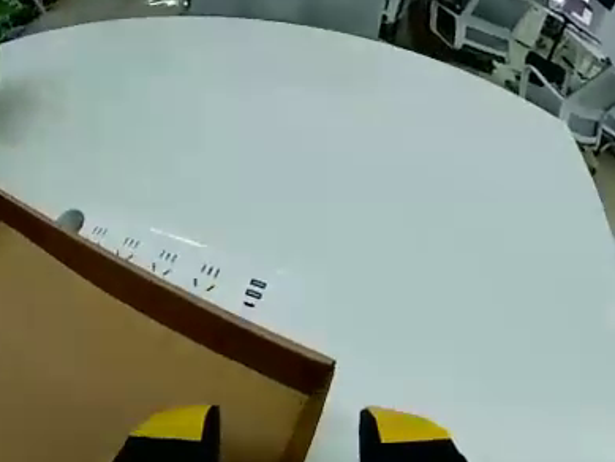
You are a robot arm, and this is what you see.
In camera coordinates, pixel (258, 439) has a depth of 153 millimetres.
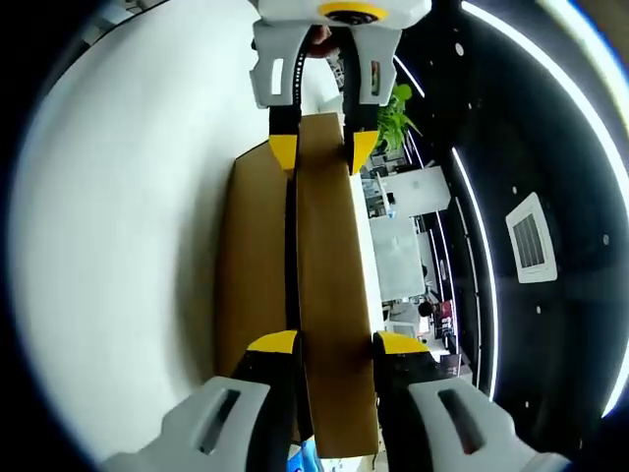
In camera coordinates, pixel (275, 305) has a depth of 140 millimetres.
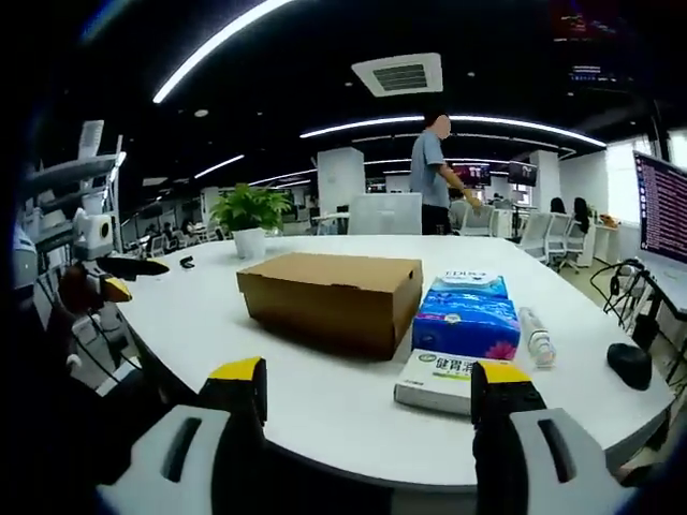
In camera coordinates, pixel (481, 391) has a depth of 80 millimetres.
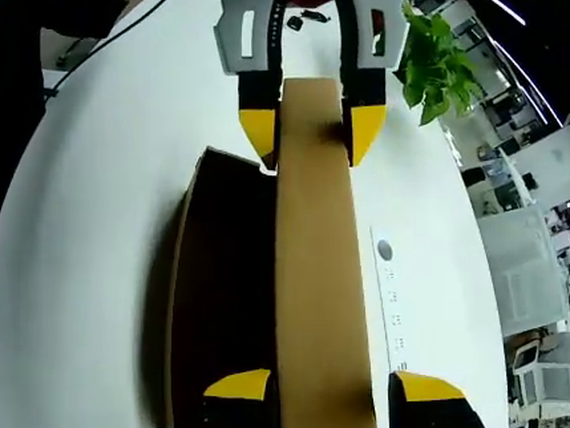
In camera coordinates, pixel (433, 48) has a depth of 512 millimetres.
